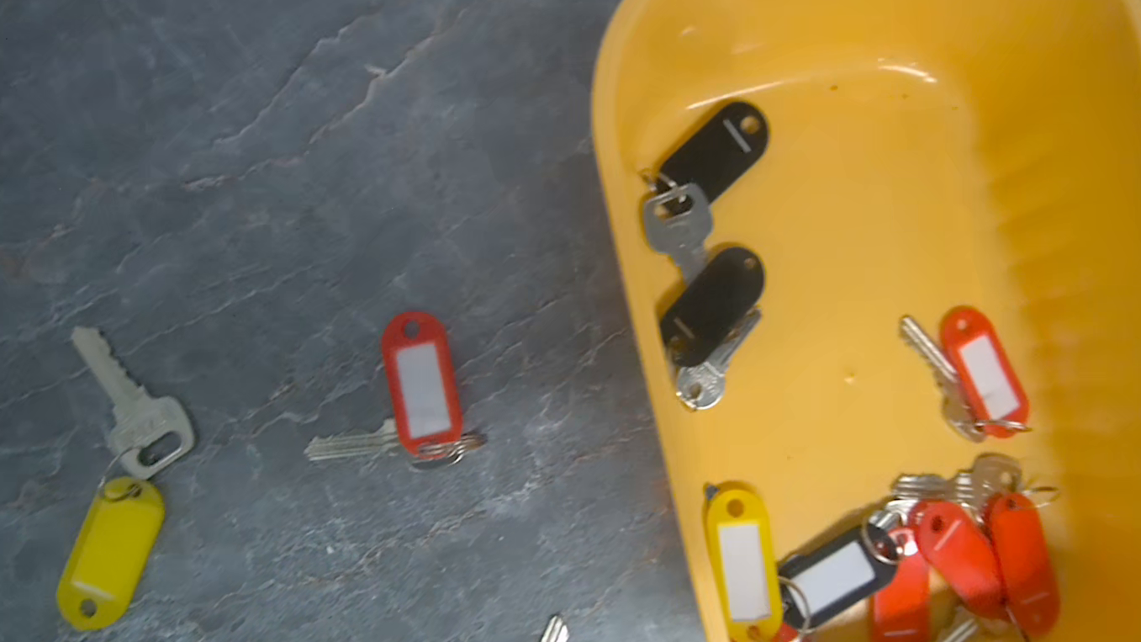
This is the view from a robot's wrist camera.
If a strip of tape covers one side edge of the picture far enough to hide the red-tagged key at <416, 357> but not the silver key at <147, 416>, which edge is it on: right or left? right
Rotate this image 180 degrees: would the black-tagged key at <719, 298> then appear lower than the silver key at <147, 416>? yes
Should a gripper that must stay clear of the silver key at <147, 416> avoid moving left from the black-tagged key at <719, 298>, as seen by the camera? yes
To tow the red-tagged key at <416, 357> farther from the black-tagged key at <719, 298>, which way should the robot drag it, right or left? left
